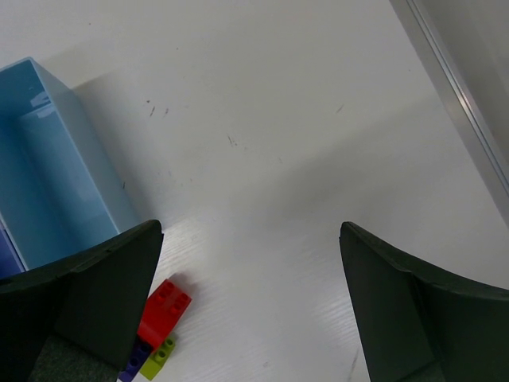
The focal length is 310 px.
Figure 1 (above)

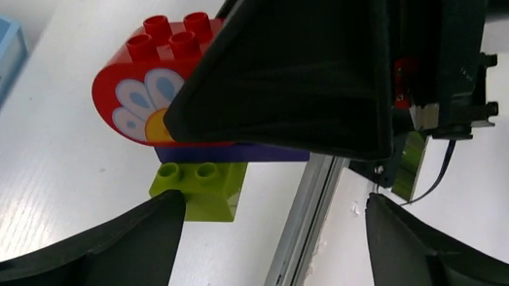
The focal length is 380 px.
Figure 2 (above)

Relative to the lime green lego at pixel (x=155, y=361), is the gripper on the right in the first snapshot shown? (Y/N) Y.
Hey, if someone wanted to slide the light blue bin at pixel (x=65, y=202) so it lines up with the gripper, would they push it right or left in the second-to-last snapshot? Right.
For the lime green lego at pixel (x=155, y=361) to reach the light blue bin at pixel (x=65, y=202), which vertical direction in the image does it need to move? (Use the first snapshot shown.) Up.
